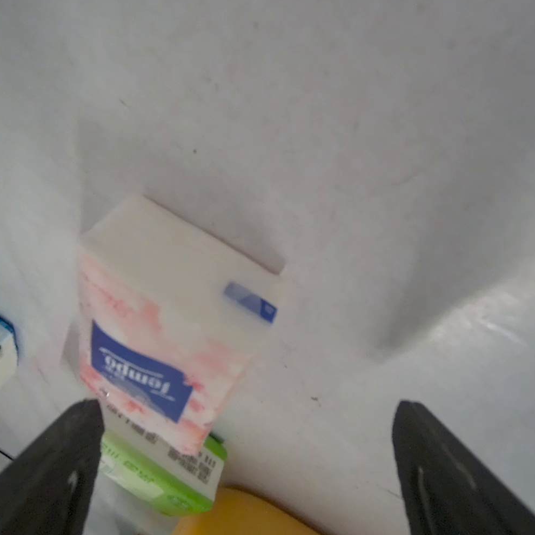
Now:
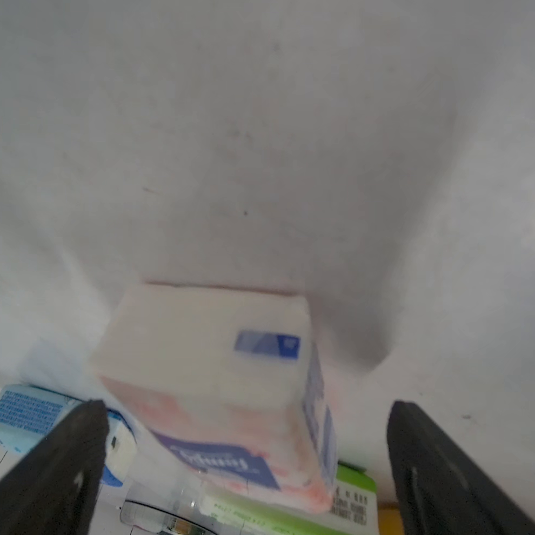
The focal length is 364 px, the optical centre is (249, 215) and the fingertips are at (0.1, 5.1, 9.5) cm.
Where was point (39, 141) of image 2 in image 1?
[47, 24]
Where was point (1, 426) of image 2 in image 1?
out of view
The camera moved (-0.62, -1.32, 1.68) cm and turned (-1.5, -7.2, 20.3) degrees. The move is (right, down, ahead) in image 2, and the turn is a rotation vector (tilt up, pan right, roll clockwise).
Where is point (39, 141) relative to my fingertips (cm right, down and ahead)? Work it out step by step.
In image 1: (47, 24)
Lens distortion: small, but non-square pixels can throw off triangulation
Estimated depth ~ 7.7 cm
Right of the camera ~ -4.4 cm
Down from the camera ~ -1.4 cm
Offset = (right, down, depth) - fingertips = (-4.4, -1.4, 7.7) - (0.1, 5.1, 9.5) = (-4.5, -6.5, -1.8) cm
Is that point where the fingertips would close? no
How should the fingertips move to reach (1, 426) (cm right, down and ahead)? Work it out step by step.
In image 1: out of view, so can't triangulate
Estimated depth ~ 20.1 cm
Right of the camera ~ -13.7 cm
Down from the camera ~ 10.9 cm
Offset = (right, down, depth) - fingertips = (-13.7, 10.9, 20.1) - (0.1, 5.1, 9.5) = (-13.8, 5.8, 10.6) cm
Is that point where the fingertips would close? no
